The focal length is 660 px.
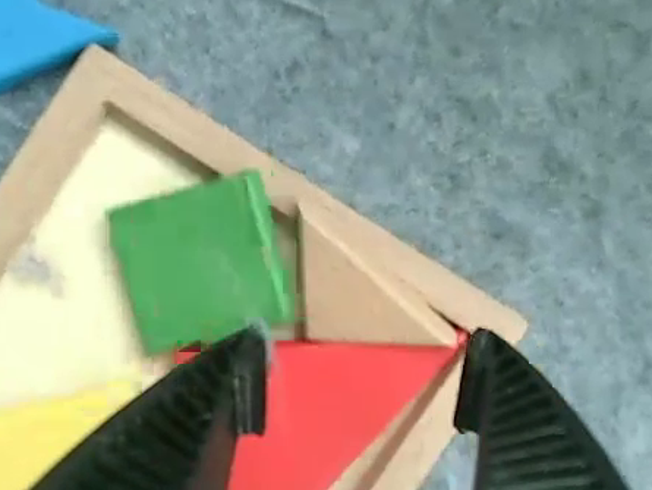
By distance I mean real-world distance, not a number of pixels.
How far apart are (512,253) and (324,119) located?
57mm

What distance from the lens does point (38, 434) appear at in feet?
0.50

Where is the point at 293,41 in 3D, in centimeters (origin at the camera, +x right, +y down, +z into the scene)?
(-0.8, -4.9, 15.8)

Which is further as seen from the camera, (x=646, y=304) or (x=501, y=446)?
(x=646, y=304)

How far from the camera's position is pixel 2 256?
0.488 feet

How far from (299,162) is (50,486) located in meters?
0.10

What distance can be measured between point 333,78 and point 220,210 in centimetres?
4.4

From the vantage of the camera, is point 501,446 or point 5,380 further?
point 5,380

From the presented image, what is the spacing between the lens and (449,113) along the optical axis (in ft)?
0.53

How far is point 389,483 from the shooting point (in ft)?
0.52

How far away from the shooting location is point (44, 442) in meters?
0.15

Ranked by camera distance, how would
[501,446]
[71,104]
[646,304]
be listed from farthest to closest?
[646,304] → [71,104] → [501,446]

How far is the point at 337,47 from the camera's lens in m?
0.16

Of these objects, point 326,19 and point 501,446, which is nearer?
point 501,446

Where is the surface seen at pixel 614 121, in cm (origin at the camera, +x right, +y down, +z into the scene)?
(7.1, -3.1, 16.4)

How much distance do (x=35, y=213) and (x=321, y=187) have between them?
66mm

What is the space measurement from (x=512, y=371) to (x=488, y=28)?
0.294 ft

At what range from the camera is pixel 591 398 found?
169mm

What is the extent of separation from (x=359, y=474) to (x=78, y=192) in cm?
9.5

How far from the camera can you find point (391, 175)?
0.530ft

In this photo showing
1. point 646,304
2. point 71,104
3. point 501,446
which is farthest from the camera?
point 646,304

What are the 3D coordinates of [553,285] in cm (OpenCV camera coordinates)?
(5.6, 1.0, 16.6)

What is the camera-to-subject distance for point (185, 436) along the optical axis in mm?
96
